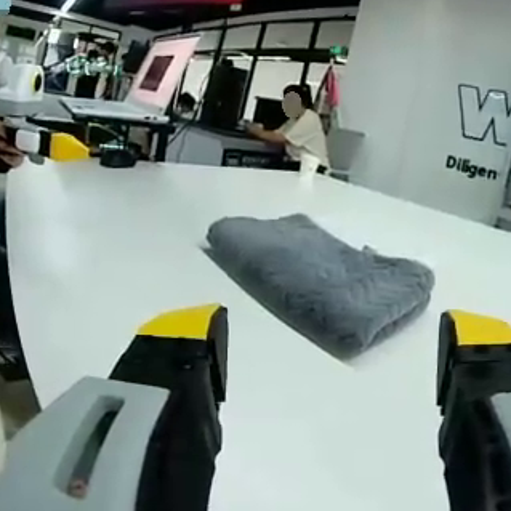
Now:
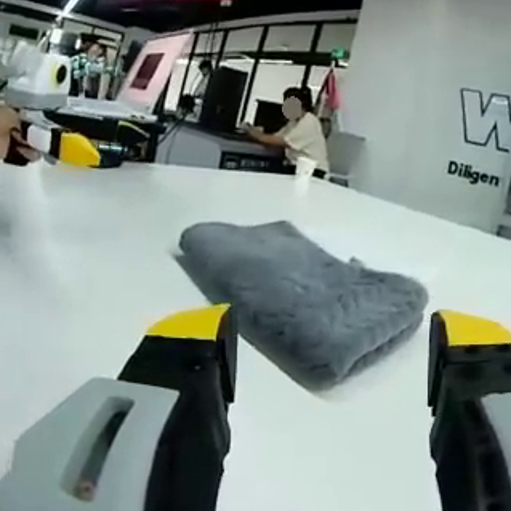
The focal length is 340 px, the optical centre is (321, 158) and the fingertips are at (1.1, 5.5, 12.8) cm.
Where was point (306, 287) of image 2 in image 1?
[329, 271]
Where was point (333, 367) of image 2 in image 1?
[360, 337]
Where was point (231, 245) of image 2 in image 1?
[256, 237]
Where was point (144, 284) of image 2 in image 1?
[171, 276]
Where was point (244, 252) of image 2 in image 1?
[269, 242]
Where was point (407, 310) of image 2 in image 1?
[418, 290]
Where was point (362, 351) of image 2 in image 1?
[382, 323]
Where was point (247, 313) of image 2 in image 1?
[279, 295]
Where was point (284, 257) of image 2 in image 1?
[305, 246]
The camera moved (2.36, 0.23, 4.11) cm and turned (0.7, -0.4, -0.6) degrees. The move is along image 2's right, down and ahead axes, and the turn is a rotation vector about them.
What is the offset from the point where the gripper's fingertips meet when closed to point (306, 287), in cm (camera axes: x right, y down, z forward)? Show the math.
Same point in image 1: (329, 271)
Lens distortion: small
With the camera's turn undone = (329, 271) rotated by (-0.7, 0.4, 0.6) degrees = (330, 276)
Disparity in x = 330 - 306 = 24 px
Pixels from centre = 330 - 321 = 9 px
Depth = (focal length × move right - pixels from centre × move ahead) / disparity = (340 × 2.36 - 9 × 4.11) / 24 = (802.4 - 36.99) / 24 = 765.41 / 24 = 31.9 cm
Right of the camera ≈ -1.5 cm
Down from the camera ≈ 12.8 cm
From the fingertips = (right, down, depth) - fingertips = (-1.5, 12.8, 31.9) - (1.1, 5.5, 12.8) = (-2.6, 7.3, 19.1) cm
Between the fingers? no
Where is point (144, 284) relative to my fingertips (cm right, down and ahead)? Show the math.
Same point in image 1: (171, 276)
Lens distortion: too large to triangulate
Estimated depth ≈ 29.0 cm
Right of the camera ≈ -17.7 cm
Down from the camera ≈ 12.6 cm
From the fingertips = (right, down, depth) - fingertips = (-17.7, 12.6, 29.0) - (1.1, 5.5, 12.8) = (-18.8, 7.1, 16.2) cm
Between the fingers? no
